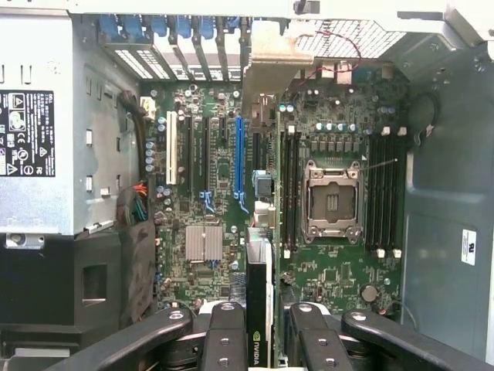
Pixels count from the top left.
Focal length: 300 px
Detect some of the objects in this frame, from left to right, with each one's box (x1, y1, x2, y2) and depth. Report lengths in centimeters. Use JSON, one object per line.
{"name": "green computer motherboard", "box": [144, 68, 408, 315], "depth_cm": 37.7}
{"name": "white pci slot", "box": [166, 111, 178, 185], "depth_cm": 36.3}
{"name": "black ram slot", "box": [184, 117, 194, 192], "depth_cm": 37.0}
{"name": "black ram slot", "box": [202, 117, 211, 191], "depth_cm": 37.1}
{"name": "black ram slot", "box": [219, 117, 228, 145], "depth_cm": 36.8}
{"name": "blue pcie slot", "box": [234, 117, 249, 213], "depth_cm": 36.9}
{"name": "black ram slot", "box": [252, 133, 260, 169], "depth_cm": 37.2}
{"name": "black ram slot", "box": [281, 133, 291, 248], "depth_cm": 37.0}
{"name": "black ram slot", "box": [289, 133, 300, 251], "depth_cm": 37.4}
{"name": "silver cpu socket", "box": [302, 159, 364, 243], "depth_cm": 37.6}
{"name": "black ram slot", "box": [365, 138, 375, 250], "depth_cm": 37.8}
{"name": "black ram slot", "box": [370, 137, 380, 250], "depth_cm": 37.8}
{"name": "black ram slot", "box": [378, 137, 390, 247], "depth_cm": 37.6}
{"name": "black ram slot", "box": [386, 141, 398, 248], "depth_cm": 37.8}
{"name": "black ram slot", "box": [390, 137, 406, 247], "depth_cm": 37.5}

